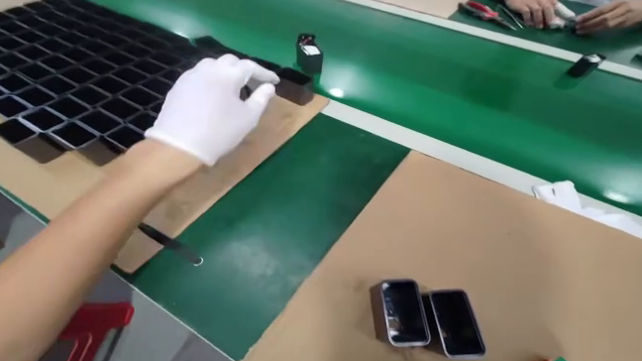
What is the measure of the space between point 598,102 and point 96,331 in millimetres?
1301

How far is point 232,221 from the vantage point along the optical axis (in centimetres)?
38.3

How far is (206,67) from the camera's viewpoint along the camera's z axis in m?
0.28

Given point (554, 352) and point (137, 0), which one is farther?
point (137, 0)

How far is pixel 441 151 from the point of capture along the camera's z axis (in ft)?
1.46

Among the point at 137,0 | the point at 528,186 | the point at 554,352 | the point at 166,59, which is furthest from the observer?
the point at 137,0

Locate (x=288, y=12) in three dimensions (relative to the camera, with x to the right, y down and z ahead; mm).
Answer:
(-80, -538, 717)

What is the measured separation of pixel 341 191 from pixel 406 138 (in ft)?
0.47

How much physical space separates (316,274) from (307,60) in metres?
0.42

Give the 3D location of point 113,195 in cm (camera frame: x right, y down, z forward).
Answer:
(-16.2, 1.4, 26.4)

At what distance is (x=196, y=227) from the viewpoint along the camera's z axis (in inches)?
14.86

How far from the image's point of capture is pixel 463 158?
438 mm

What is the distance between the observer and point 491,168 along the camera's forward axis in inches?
17.05

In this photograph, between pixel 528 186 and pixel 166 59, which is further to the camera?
pixel 166 59

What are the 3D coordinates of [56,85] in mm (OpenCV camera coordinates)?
(-355, -169, 419)

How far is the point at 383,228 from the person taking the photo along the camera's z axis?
0.38 m

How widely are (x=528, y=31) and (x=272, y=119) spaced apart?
0.66 metres

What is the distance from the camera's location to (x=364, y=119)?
47.8 centimetres

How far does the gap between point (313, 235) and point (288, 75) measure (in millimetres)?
297

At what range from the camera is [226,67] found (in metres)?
0.28

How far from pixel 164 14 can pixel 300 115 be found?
3.184ft

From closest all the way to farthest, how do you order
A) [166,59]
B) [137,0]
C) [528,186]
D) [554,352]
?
[554,352] < [528,186] < [166,59] < [137,0]
